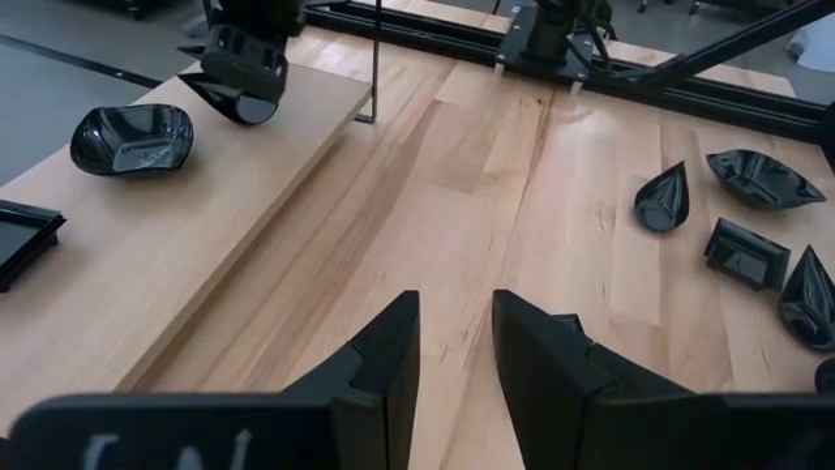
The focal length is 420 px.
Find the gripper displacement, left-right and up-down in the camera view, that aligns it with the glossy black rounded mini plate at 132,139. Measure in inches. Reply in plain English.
9.5 inches left and 0.6 inches up.
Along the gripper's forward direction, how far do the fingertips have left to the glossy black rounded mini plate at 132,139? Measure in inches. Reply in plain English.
9.6 inches ahead.
